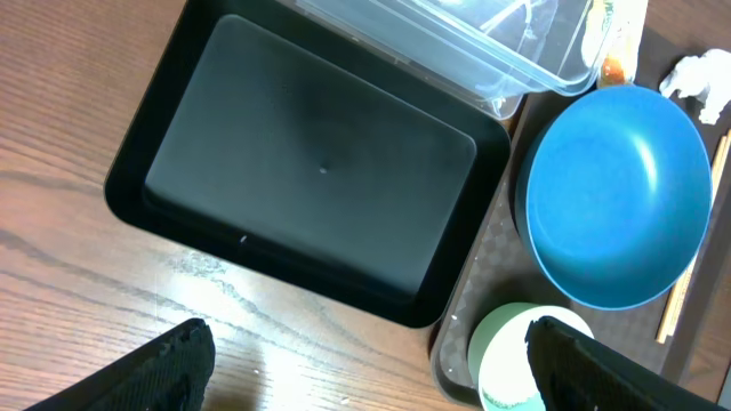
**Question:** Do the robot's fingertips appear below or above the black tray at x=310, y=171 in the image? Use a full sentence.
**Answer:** In the image, the robot's fingertips are below the black tray at x=310, y=171.

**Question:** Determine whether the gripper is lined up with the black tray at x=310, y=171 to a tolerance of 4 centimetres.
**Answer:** No

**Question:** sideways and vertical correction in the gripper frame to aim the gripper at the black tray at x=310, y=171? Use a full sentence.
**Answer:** The alignment correction needed for the black tray at x=310, y=171 in the tool frame is 4.9 centimetres left and 4.1 centimetres down.

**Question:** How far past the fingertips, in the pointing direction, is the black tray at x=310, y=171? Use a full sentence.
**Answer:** The forward offset of the black tray at x=310, y=171 from the gripper's fingertips along the tool axis is 22.6 centimetres.

